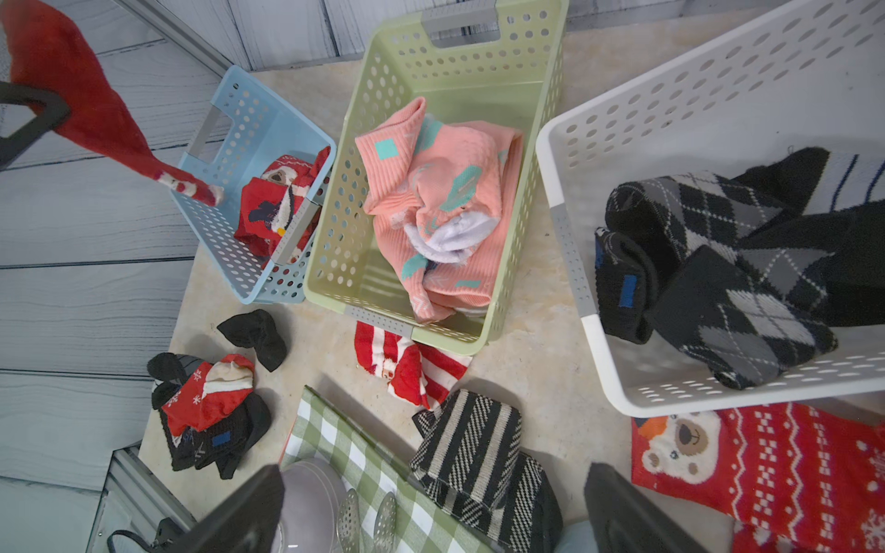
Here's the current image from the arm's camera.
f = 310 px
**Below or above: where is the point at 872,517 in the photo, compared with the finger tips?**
below

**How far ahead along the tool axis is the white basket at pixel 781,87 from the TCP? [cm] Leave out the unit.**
22.5

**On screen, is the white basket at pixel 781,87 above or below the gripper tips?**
above

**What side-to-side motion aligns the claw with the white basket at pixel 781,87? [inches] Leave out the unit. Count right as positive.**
+10.5

